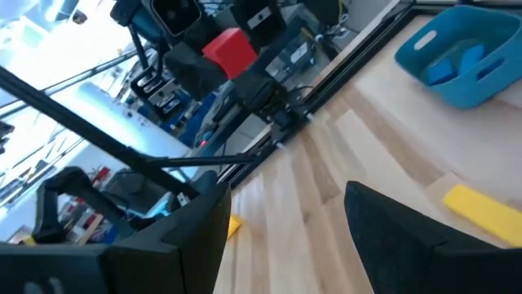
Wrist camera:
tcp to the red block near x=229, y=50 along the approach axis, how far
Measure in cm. It's 15.1 cm.
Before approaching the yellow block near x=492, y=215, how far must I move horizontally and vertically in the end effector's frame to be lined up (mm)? Move 196 mm right and 82 mm down.
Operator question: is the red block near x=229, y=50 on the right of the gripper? Nope
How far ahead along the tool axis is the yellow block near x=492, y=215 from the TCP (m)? Still 0.104 m.
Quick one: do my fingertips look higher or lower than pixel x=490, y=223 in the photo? The fingertips are higher in the photo.
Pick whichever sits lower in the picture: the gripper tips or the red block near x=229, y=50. The gripper tips are lower in the picture.
